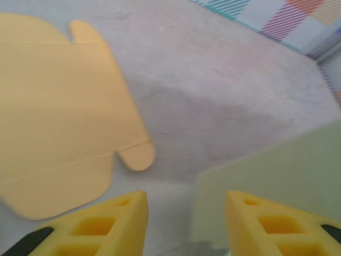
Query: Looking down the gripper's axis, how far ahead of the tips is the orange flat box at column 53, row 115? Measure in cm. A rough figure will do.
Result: Approx. 13 centimetres.
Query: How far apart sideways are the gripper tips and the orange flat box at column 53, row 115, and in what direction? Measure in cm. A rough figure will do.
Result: Left: 13 centimetres.
